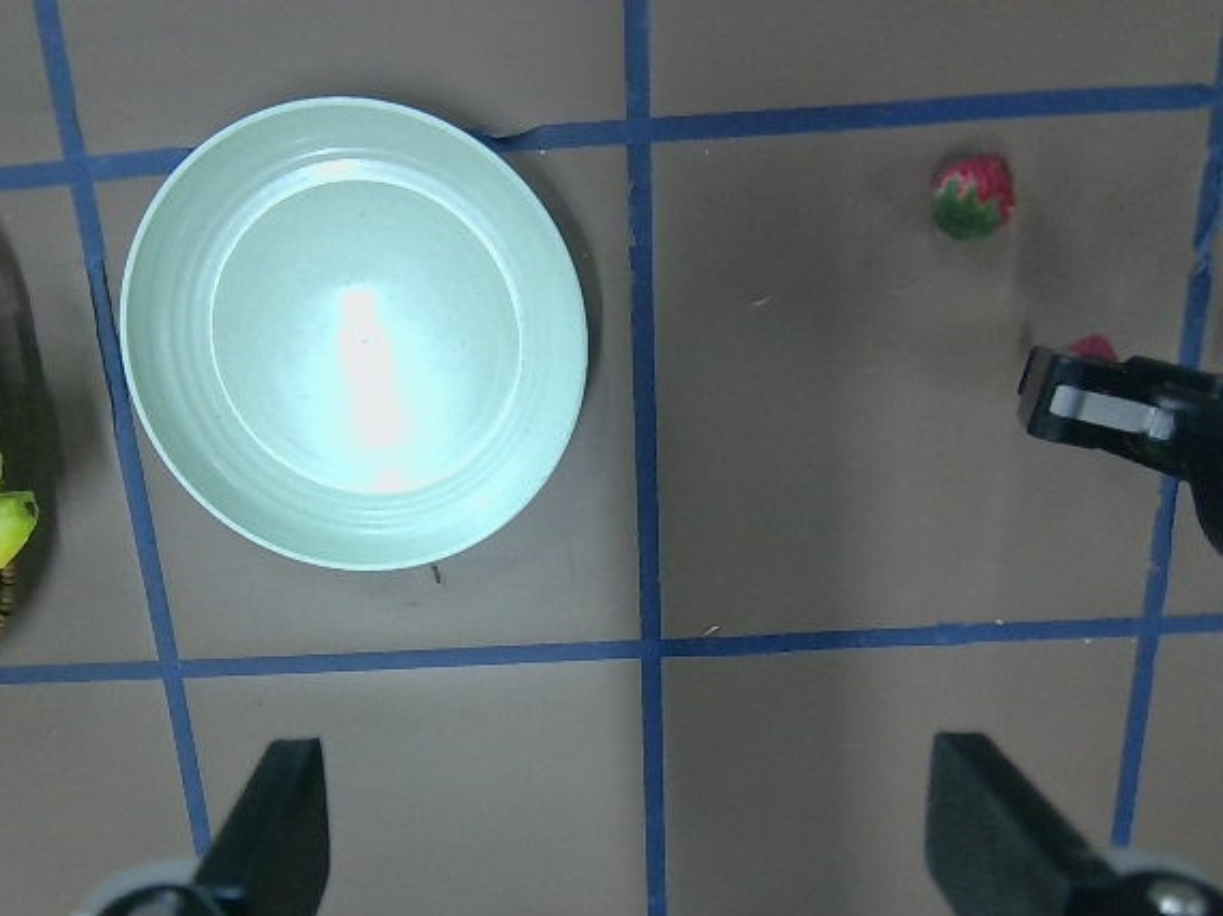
Question: Comparing the plate at x=357, y=337 with the small red strawberry at x=973, y=191, is it an error to call the plate at x=357, y=337 the larger one?
1: no 2: yes
Answer: 1: no

Question: If a lidar swept both from the same distance, which of the small red strawberry at x=973, y=191 or the plate at x=357, y=337 would it hit with more beams?
1: the plate 2: the small red strawberry
Answer: 1: the plate

